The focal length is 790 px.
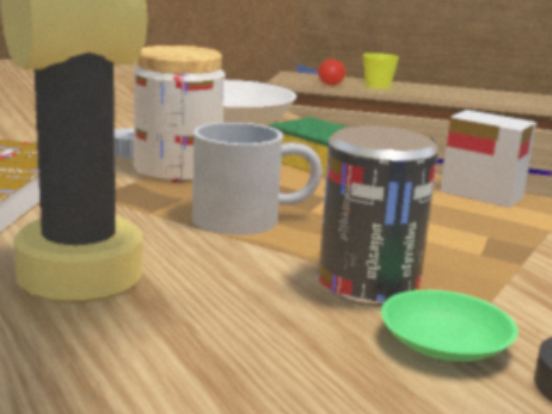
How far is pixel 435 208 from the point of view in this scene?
74.2cm

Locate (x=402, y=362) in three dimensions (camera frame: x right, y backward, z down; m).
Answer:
(0.076, -0.474, 0.093)

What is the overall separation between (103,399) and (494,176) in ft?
1.541

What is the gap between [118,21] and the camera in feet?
1.571

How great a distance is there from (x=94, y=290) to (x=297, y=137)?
0.364 meters

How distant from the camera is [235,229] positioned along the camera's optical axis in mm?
647

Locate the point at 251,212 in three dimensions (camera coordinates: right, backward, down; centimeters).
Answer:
(-2.0, -64.5, 0.4)

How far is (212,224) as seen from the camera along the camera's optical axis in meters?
0.650

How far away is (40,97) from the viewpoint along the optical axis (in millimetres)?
495

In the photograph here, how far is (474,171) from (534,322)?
25.8 centimetres

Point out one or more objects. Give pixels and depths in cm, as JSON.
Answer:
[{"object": "box", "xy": [488, 157], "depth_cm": 75.3}, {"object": "can", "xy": [375, 213], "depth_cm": 51.5}]

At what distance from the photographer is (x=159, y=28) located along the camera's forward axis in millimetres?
2032

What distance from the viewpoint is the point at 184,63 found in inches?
28.67

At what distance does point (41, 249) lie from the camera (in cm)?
51.2
